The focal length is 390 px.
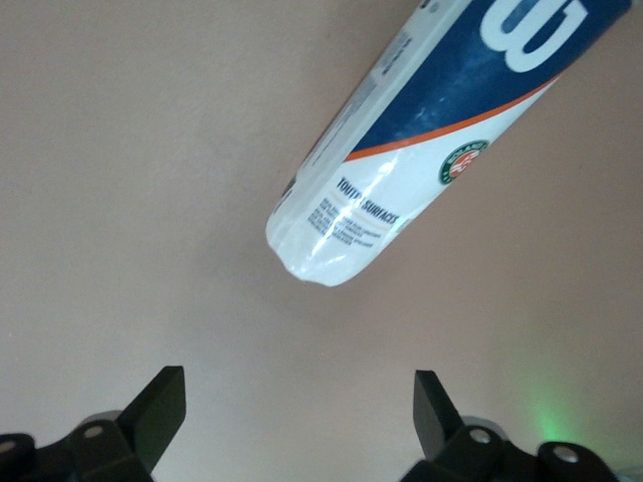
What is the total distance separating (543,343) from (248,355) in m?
0.30

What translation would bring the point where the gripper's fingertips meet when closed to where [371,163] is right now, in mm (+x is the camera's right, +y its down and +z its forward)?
(34, -103, 31)

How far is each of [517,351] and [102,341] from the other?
1.434 feet

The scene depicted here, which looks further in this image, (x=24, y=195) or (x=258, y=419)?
(x=258, y=419)

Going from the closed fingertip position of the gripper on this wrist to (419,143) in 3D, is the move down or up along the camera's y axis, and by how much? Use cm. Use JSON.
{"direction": "up", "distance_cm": 11.1}

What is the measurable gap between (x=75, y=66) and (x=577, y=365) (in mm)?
494

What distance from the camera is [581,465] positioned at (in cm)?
9.2

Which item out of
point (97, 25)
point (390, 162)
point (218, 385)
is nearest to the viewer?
point (390, 162)

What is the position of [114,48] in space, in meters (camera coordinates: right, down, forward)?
(-0.130, -0.122, 0.238)

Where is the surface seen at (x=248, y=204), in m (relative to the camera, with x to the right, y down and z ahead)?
(-0.059, -0.032, 0.301)

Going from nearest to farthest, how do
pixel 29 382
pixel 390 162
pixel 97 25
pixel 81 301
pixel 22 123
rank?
pixel 390 162, pixel 97 25, pixel 22 123, pixel 81 301, pixel 29 382

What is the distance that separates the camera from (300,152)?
0.888ft

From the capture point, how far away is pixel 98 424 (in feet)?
0.35

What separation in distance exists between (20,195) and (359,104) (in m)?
0.29

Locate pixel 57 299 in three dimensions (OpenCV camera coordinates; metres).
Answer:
(-0.269, 0.055, 0.389)

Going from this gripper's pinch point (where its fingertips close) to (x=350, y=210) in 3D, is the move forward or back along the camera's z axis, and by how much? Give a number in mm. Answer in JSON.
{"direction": "forward", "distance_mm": 46}

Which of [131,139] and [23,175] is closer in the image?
[131,139]

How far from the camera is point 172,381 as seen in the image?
137 millimetres

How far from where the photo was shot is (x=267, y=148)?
271mm

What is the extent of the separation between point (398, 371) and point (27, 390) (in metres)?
0.48

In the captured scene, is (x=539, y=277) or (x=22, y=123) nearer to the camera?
(x=22, y=123)

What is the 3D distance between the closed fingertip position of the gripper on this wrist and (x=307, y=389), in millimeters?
305

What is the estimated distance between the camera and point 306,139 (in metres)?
0.26

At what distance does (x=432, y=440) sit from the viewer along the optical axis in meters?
0.13

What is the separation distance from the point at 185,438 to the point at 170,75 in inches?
19.74

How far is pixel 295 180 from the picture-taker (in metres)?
0.24

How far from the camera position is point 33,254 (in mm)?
351
